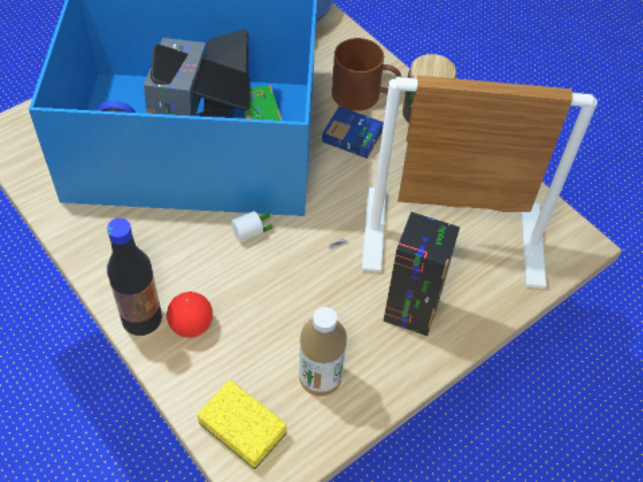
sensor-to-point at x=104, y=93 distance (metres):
1.55
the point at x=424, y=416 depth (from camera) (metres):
2.17
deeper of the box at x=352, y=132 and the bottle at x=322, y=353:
box
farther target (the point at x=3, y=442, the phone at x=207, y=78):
point at x=3, y=442
